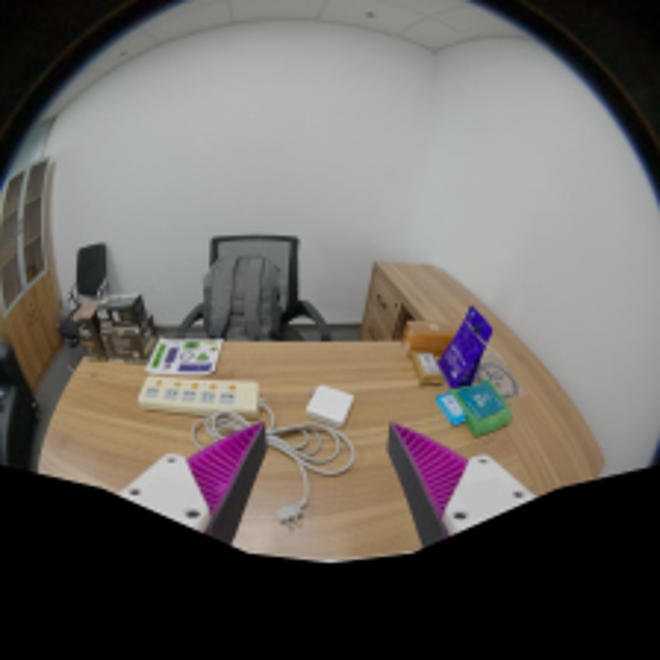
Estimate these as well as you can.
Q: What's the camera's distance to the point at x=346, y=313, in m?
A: The point at x=346, y=313 sits about 2.033 m away.
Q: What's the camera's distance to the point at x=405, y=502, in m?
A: The point at x=405, y=502 sits about 0.348 m away.
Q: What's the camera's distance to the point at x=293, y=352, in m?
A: The point at x=293, y=352 sits about 0.655 m away.
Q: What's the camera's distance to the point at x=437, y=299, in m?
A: The point at x=437, y=299 sits about 1.070 m away.
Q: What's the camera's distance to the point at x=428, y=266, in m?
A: The point at x=428, y=266 sits about 1.482 m away.
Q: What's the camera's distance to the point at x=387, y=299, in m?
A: The point at x=387, y=299 sits about 1.232 m away.
